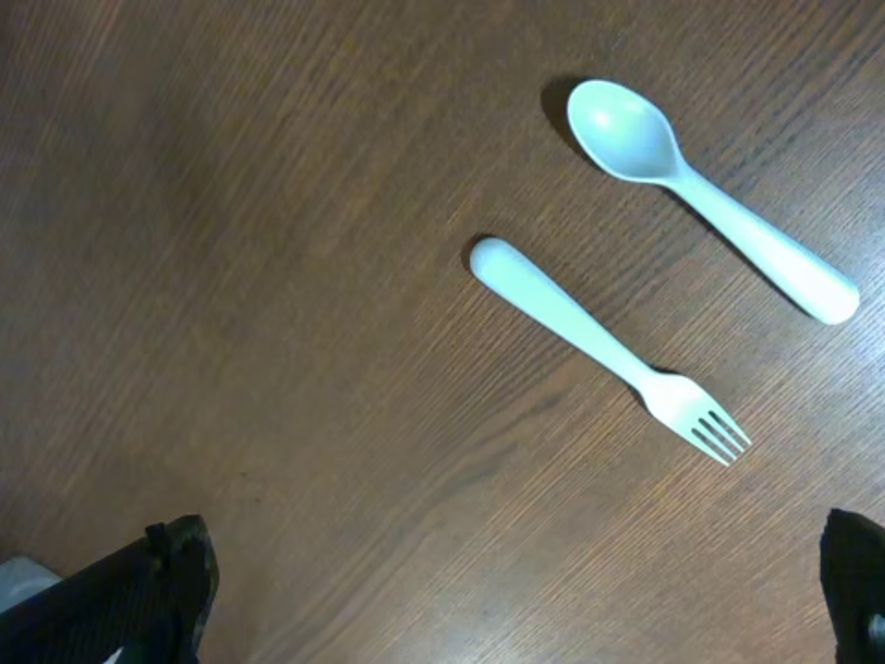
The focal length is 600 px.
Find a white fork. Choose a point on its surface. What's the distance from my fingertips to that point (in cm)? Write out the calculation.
Where the fingertips would meet: at (500, 549), depth ≈ 9.5 cm
White fork: at (677, 399), depth ≈ 29.2 cm
Ahead = object depth - fingertip depth = 29.2 - 9.5 = 19.7 cm
Right of the fingertips ≈ 8.6 cm
Down from the fingertips ≈ -0.1 cm
Distance = √(ahead² + right² + down²) = √(19.7² + 8.6² + (-0.1)²) = 21.5 cm
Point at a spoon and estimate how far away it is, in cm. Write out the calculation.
Location: (620, 122)
Edges: (572, 95), (855, 307)
Size in the image = √((855 - 572)² + (307 - 95)²) = 354 px
Real size ≈ 15.9 cm
Depth = focal length · real size / size in the image = 600 · 15.9 / 354 = 26.9 cm
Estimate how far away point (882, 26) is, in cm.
24.7
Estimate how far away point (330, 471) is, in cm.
33.0
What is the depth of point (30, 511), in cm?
36.0
